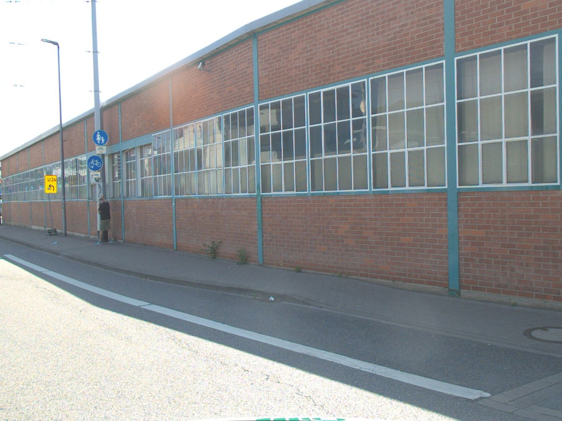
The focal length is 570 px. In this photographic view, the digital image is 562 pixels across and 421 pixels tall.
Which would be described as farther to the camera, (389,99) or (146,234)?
(146,234)

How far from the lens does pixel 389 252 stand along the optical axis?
10.1 m

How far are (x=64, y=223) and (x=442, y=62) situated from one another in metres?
23.4

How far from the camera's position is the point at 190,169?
633 inches

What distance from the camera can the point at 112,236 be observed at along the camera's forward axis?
21707 mm

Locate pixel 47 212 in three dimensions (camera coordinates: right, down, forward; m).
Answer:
(-13.98, 0.09, 33.68)

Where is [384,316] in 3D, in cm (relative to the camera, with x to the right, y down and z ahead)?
(147, 144, 809)

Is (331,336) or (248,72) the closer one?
(331,336)

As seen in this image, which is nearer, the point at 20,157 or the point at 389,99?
the point at 389,99

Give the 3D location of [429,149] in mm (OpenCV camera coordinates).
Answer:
(2532, -990, 9718)

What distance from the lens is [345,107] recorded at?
37.7 ft

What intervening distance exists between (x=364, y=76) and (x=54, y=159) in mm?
25100

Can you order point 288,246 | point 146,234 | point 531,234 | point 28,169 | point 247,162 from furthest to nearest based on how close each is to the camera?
point 28,169, point 146,234, point 247,162, point 288,246, point 531,234

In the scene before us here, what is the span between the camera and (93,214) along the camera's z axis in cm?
2500

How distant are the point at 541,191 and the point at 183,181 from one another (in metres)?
10.8

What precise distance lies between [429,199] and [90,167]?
15831 mm

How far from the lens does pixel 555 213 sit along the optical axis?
789cm

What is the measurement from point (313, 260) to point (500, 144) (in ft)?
14.6

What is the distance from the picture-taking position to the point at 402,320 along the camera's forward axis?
7848 mm

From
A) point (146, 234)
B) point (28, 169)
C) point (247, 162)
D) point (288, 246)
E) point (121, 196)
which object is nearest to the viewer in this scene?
point (288, 246)

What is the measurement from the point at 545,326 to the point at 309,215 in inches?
214

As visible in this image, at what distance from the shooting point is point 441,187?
30.3 ft

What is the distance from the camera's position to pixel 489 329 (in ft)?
23.3
